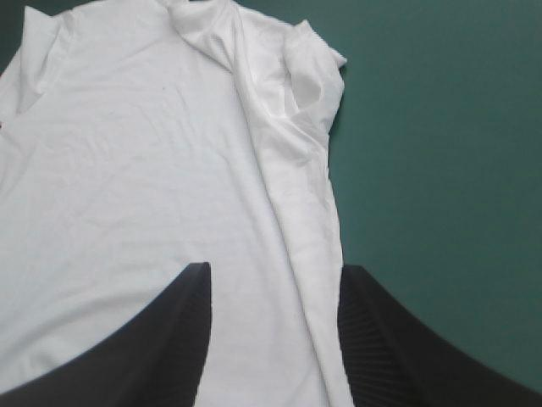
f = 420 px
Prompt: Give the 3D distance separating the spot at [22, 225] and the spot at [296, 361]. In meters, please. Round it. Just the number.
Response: 0.35

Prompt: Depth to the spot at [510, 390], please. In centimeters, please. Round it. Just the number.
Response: 6

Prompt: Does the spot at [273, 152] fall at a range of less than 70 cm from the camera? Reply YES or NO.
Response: YES.

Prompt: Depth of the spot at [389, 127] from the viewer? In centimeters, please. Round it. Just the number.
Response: 49

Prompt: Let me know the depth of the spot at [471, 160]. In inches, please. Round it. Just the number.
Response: 18

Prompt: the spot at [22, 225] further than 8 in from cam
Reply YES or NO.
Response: YES.

